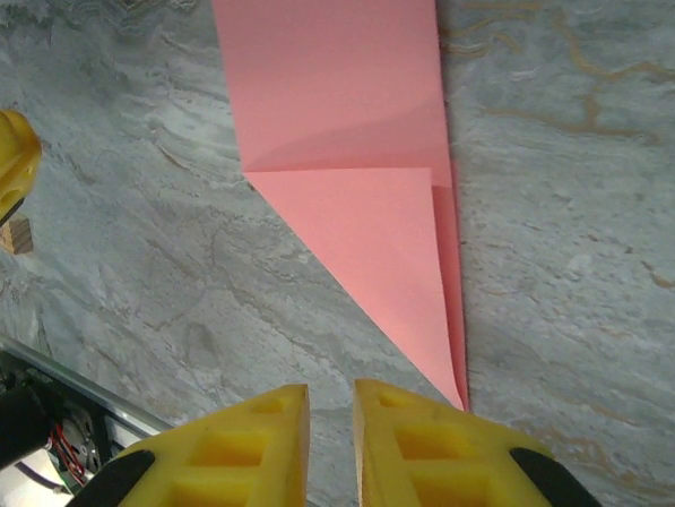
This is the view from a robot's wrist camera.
1. What's the image-vertical offset of the paper seen at (x=329, y=48) from the gripper's line in the wrist camera, in millimeters? Tell me briefly.
65 millimeters up.
2. Project the fingertip-to-paper seen at (x=329, y=48) vector onto the approach axis: how long is it, in millimeters? Tell me briefly.
Approx. 109 millimeters.
